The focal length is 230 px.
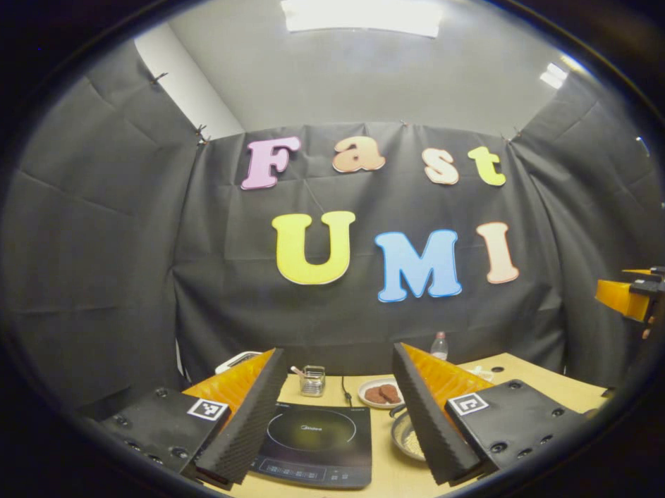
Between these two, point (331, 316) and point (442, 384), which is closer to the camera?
point (442, 384)

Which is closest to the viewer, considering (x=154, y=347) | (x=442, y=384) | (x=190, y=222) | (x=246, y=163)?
(x=442, y=384)

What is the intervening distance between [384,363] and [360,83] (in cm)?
275.7

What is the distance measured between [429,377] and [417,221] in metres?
0.979

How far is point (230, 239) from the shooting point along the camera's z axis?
0.981m

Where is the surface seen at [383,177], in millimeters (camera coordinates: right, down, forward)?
(256, -402, 1049)

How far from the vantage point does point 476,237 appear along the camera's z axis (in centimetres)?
93.8

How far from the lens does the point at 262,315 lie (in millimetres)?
899

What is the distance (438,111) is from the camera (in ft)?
6.481

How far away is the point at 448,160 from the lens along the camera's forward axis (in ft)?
3.499

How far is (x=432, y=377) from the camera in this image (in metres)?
0.088

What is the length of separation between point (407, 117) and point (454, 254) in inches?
88.54

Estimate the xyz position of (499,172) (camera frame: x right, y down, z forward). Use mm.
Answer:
(1035, -545, 1036)

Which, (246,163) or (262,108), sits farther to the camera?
(262,108)

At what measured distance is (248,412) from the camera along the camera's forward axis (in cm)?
6.3

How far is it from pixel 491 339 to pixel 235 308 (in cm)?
120.1

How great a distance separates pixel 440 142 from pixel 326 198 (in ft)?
2.734

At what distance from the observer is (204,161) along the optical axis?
115.6cm

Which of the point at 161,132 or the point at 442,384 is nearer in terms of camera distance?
the point at 442,384

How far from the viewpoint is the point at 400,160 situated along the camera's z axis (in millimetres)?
1080

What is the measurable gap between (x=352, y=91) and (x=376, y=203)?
1.964 m

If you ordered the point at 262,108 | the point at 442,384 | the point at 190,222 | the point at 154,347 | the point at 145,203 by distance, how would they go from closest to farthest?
1. the point at 442,384
2. the point at 154,347
3. the point at 145,203
4. the point at 190,222
5. the point at 262,108

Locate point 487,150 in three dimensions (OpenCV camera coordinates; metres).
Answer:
(1.025, -0.745, 1.092)
